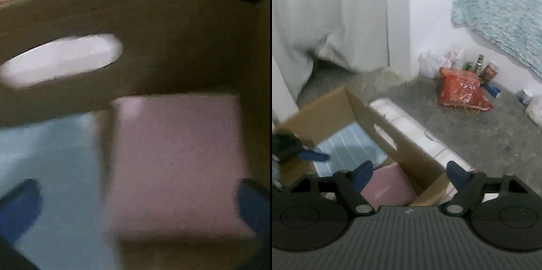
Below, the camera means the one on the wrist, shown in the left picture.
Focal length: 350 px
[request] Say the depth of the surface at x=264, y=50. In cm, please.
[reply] 22.3 centimetres.
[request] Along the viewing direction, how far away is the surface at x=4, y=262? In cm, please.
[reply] 7.0 centimetres.
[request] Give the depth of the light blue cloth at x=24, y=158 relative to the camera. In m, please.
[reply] 0.232 metres.
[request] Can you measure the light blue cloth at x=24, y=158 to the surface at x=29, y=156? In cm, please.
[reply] 0.4 centimetres.
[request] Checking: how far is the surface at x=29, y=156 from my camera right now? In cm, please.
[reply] 23.3 centimetres.
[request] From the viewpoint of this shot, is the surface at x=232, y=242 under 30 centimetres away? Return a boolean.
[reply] True
